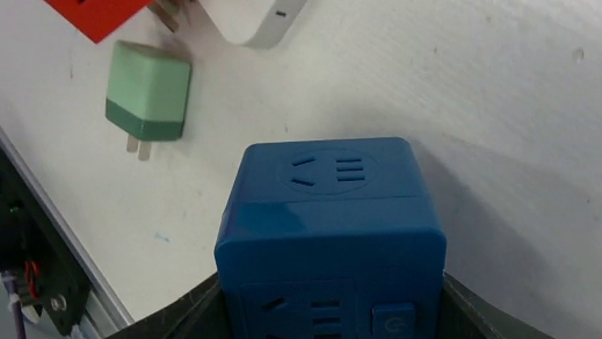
Input: As a shutter curtain closes across the frame starting from the right, which is hidden last, the plug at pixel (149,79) or the blue cube socket?
Output: the plug
Input: Reading the image from its top edge downward, does the plug come before the blue cube socket?
Output: yes
Input: If a level laser beam moves downward across the image from its top, which of the plug or the blue cube socket does it cross first?
Output: the plug
Input: Compared with the plug, which side edge of the frame is the blue cube socket farther from, left or right?
Output: left
Input: Suppose the plug and the blue cube socket traded spots. Would the plug then be nearer the camera than the blue cube socket?
Output: yes
